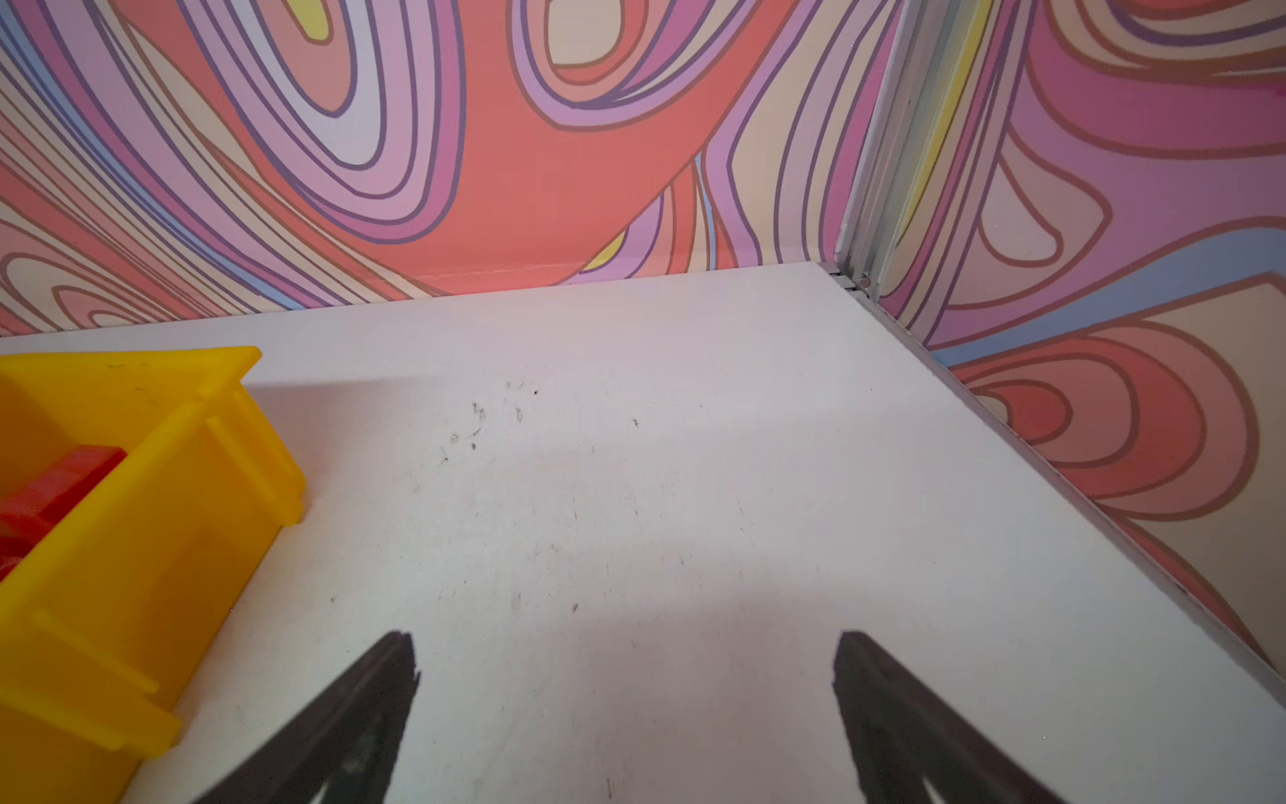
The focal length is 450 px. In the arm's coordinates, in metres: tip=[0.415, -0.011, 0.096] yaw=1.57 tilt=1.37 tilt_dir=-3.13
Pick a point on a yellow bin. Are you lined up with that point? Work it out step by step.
Yellow bin: pixel (118, 598)
Going straight down, the gripper lands at: (624, 787)
Offset right in the image ≈ -0.162 m
Offset up in the image ≈ 0.036 m
Image right, in the arm's axes = (cos(yaw), sin(yaw)) = (cos(1.57), sin(1.57)) = (0.001, 1.000)
Image up, in the arm's axes = (-sin(yaw), cos(yaw)) = (-1.000, 0.001)
Move = offset right × image right + offset up × image up = -0.162 × (0.001, 1.000) + 0.036 × (-1.000, 0.001) = (-0.036, -0.162) m
Target = tip + move = (0.415, -0.011) + (-0.036, -0.162) = (0.379, -0.173) m
Distance to move = √((-0.036)² + (-0.162)²) = 0.166 m
Lined up (within 0.02 m)? 0.166 ≥ 0.02, so no
